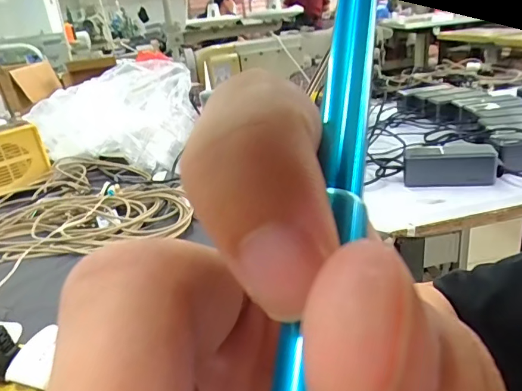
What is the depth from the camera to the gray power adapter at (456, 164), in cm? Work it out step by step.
Opposite edges: (404, 165), (498, 163)
Physical size parallel to the image plane ≈ 14.7 cm
Size in pixels = √((498 − 404)² + (165 − 163)²) = 94 px
Focal length ≈ 440 px
Distance = focal length × physical size ÷ size in pixels = 440 × 14.7 ÷ 94 = 68.8 cm
